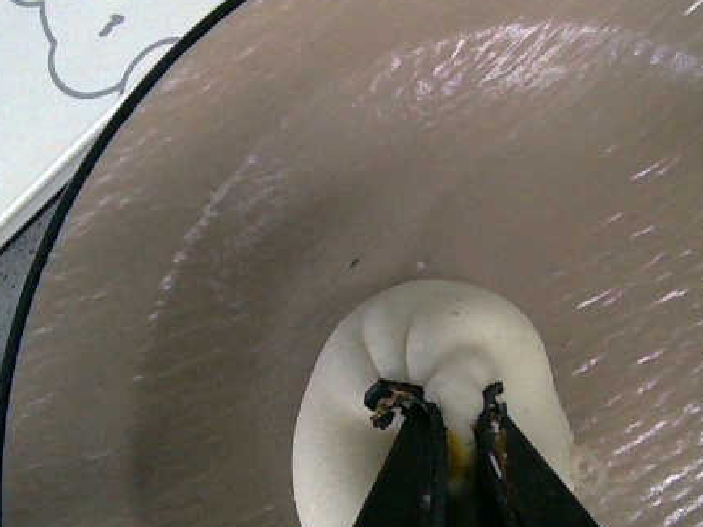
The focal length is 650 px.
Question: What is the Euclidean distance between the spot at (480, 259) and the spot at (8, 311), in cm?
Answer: 16.4cm

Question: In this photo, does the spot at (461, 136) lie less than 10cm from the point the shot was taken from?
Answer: nope

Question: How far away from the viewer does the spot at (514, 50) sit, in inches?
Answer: 5.7in

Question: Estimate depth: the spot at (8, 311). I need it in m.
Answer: 0.222m

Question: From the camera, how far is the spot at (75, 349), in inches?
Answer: 5.9in

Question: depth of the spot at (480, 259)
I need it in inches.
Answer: 5.7in

